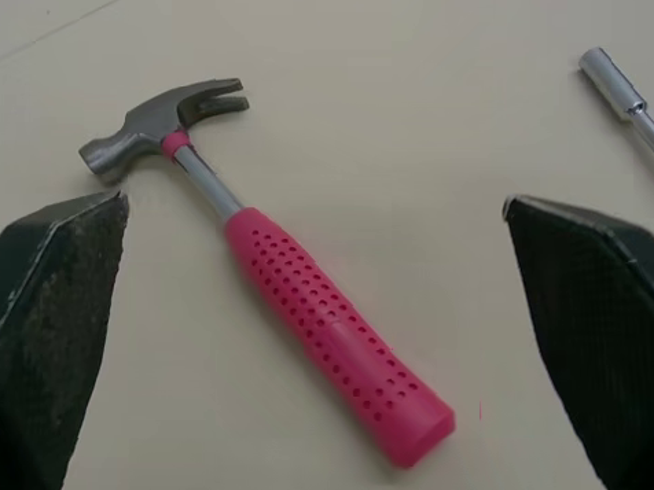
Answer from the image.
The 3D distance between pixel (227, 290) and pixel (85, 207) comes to 112 millimetres.
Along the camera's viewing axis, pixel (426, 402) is 149 millimetres out.
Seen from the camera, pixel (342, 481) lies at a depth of 150 millimetres.
